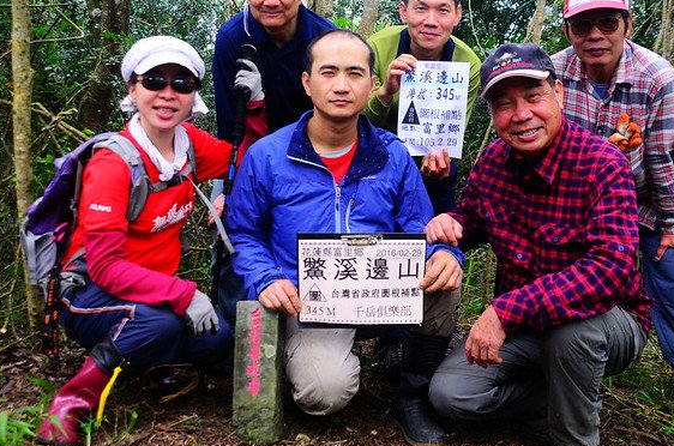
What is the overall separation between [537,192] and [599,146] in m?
0.34

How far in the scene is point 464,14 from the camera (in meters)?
10.6

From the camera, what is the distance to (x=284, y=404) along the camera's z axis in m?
3.45

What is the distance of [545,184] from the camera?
10.0 feet

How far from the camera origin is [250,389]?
2.95 meters

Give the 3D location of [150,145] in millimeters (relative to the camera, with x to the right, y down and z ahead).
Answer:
(-933, -387, 3101)

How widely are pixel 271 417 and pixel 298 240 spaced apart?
834 mm

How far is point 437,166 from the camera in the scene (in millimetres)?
3884

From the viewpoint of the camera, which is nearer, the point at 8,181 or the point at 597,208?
the point at 597,208

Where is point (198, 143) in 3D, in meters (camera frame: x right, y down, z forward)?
(-0.79, -0.46, 3.55)

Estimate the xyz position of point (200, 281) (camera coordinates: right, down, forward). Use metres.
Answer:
(-1.14, 0.49, 5.26)

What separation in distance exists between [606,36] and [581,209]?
1.18m

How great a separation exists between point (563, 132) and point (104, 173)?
2170 millimetres

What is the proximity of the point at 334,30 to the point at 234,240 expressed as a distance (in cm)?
121

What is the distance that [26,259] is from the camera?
2939 millimetres

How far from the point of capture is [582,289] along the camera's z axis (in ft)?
9.16

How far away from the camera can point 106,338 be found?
9.79 ft

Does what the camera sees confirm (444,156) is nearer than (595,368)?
No

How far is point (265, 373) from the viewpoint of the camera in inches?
115

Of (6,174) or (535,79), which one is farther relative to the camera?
(6,174)

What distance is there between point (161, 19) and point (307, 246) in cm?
558
